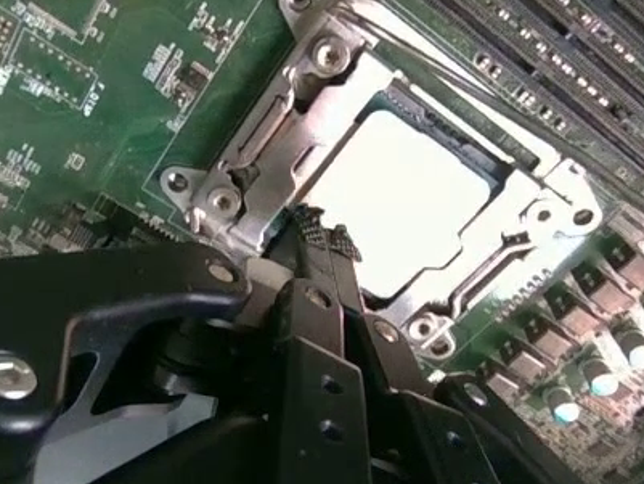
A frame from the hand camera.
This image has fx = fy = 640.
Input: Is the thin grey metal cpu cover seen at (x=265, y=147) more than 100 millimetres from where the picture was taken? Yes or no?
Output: Yes.
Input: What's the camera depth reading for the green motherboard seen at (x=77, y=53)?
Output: 154 millimetres.
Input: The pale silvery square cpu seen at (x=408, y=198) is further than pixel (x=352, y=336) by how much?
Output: 40 millimetres.
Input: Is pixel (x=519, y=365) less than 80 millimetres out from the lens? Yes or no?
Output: No.
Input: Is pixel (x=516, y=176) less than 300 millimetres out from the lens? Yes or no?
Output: Yes.
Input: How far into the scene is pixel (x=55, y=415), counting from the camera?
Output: 67 millimetres.
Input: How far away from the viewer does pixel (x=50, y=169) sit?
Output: 169 millimetres.
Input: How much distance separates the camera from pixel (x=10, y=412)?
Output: 63 millimetres.
